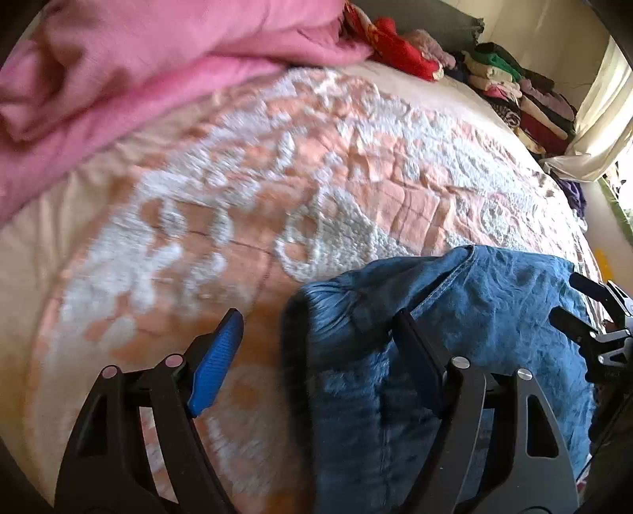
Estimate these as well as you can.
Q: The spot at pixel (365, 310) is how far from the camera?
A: 11.1 cm
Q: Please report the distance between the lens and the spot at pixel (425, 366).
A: 7.3 cm
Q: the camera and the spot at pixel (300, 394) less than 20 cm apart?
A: yes
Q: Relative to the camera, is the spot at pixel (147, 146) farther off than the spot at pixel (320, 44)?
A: no
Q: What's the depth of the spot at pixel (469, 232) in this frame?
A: 20.1 cm
